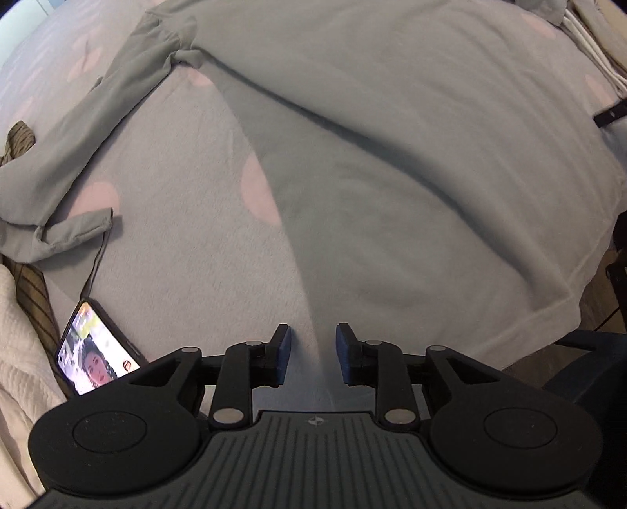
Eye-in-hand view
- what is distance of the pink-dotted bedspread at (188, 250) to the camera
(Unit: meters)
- 0.177 m.
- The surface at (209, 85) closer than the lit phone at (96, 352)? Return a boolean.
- False
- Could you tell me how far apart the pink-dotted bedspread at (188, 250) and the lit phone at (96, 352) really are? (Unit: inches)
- 4.2 in.
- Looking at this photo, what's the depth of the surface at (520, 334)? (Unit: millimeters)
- 159 mm.
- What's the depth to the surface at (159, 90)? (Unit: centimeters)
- 21.2 cm.
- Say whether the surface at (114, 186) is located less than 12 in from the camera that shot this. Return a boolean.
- True
